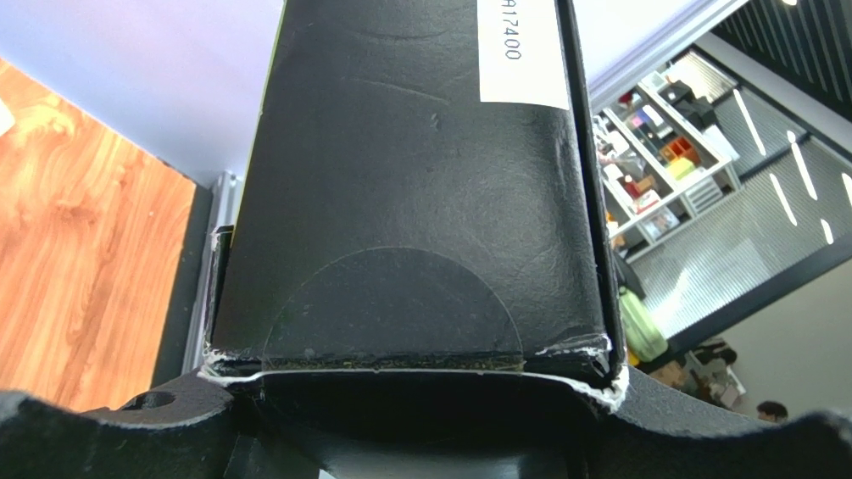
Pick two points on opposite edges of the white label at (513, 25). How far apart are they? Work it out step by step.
Physical span ≈ 1.5 cm
Edges: (478, 27), (557, 24)
Apparent span = √((557 − 478)² + (27 − 24)²) = 79 px
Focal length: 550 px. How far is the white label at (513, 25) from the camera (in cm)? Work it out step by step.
Depth = focal length × physical span / apparent span = 550 × 1.5 / 79 = 10.4 cm
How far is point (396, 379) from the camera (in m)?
0.07
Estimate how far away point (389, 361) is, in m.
0.07
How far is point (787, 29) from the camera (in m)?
3.87
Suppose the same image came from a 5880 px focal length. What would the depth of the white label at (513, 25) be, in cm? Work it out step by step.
Depth = focal length × physical span / apparent span = 5880 × 1.5 / 79 = 111.6 cm
